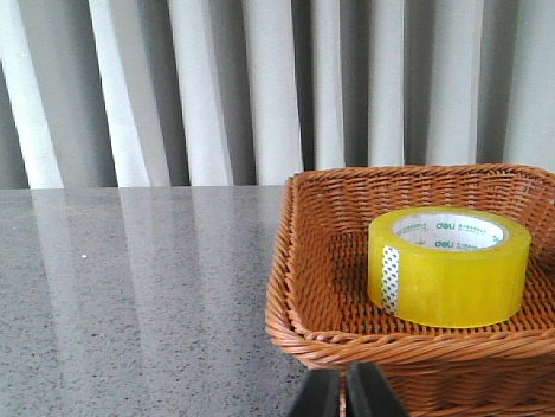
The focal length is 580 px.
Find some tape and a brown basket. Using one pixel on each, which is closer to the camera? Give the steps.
Tape: at (445, 265), depth ≈ 36.2 cm
Brown basket: at (537, 373), depth ≈ 27.6 cm
Comparison: 27.6 < 36.2
Answer: brown basket
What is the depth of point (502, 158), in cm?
79.5
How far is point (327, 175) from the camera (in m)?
0.54
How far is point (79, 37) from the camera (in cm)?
71.2
